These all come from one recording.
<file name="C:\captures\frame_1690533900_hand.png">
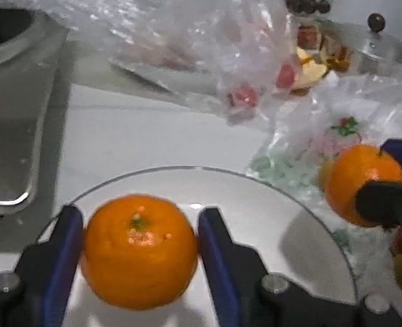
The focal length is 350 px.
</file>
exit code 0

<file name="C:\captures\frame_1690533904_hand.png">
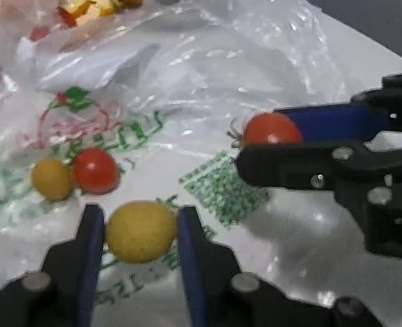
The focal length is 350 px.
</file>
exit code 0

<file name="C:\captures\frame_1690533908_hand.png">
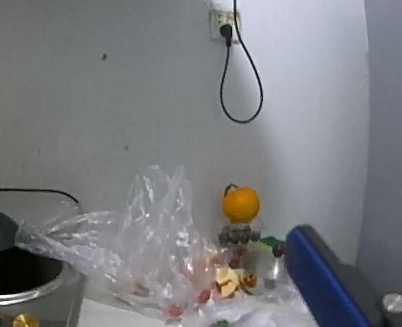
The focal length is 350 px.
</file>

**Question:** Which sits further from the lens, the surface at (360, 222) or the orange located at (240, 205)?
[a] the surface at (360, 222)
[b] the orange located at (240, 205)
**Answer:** a

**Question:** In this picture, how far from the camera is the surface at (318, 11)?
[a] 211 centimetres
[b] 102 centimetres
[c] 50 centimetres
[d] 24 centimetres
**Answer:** b

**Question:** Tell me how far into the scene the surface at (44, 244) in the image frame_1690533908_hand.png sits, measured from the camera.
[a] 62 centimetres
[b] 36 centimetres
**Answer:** a

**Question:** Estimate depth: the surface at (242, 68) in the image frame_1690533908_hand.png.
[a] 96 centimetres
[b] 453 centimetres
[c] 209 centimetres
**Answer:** a

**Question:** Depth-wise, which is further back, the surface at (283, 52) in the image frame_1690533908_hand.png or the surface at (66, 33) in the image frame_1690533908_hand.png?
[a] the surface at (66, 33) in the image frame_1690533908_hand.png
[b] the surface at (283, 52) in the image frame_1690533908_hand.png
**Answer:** b

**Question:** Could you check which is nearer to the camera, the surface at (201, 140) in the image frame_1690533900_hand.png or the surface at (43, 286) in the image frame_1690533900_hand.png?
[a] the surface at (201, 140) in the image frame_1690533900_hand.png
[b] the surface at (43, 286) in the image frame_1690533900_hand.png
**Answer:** b

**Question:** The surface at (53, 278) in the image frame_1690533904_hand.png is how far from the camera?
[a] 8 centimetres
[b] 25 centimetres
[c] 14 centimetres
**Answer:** a

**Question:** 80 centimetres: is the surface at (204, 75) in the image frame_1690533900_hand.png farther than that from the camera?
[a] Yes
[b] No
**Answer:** b

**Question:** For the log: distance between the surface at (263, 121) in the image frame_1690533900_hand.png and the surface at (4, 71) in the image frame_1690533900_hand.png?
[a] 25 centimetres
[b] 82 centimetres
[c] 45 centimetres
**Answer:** a

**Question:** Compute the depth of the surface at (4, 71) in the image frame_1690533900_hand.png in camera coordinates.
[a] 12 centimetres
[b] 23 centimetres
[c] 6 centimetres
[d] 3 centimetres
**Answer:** b

